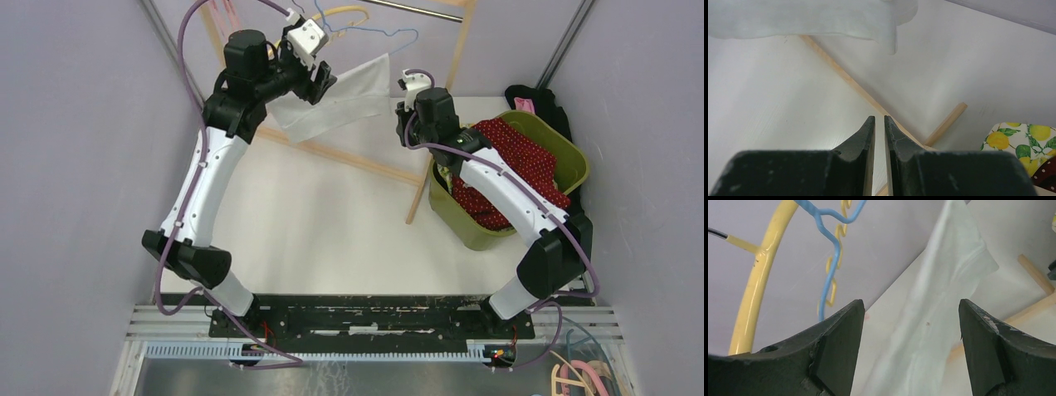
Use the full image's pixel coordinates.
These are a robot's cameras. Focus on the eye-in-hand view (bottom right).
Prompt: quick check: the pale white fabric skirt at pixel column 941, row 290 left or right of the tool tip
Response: Right, I think.

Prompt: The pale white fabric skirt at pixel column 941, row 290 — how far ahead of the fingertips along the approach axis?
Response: 88 mm.

